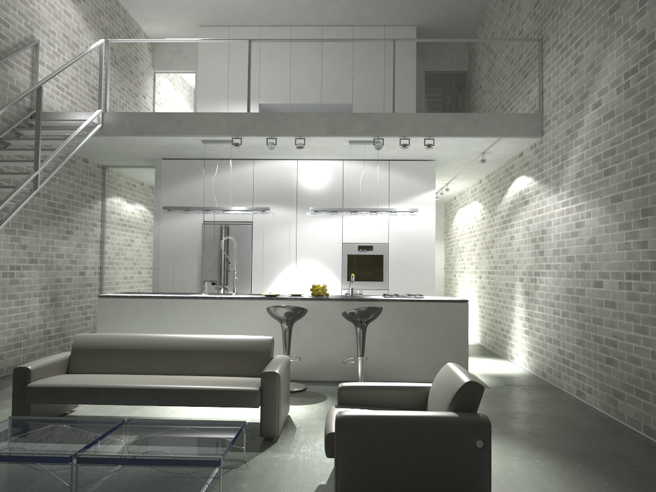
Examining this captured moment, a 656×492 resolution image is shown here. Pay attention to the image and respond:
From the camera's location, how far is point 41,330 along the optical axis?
300 inches

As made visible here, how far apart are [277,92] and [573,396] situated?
756 centimetres

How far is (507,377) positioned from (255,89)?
7043 millimetres

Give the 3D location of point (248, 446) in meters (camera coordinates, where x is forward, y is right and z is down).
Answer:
(4.20, -0.59, 1.49)

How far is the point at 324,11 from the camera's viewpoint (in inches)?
407

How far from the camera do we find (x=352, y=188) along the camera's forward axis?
8.64 m

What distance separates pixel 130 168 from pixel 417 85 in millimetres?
5903

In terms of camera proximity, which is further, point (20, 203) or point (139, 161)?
point (139, 161)

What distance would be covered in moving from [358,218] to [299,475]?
5.37 m

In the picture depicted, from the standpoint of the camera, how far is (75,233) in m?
8.51

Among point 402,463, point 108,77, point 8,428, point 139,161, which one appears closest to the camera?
point 402,463

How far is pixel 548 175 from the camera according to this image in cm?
687

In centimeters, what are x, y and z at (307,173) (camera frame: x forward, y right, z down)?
(868, -31, -110)

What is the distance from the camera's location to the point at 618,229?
508 cm

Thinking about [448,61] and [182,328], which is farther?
[448,61]

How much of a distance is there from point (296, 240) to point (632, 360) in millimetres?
5006

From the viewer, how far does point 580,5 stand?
598cm

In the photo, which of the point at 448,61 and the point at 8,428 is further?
the point at 448,61

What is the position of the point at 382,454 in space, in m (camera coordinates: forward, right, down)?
(3.02, 0.29, 1.11)

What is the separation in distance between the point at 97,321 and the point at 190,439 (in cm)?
378

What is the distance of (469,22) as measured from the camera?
1072cm

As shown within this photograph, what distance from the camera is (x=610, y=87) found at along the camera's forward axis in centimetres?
526

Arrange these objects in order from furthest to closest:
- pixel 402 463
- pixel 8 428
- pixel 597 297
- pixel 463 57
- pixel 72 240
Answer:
pixel 463 57, pixel 72 240, pixel 597 297, pixel 8 428, pixel 402 463
